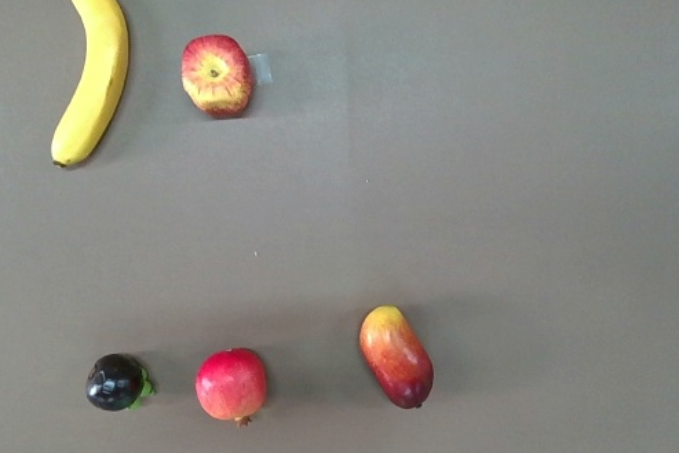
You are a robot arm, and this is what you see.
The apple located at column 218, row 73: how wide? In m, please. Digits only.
0.066
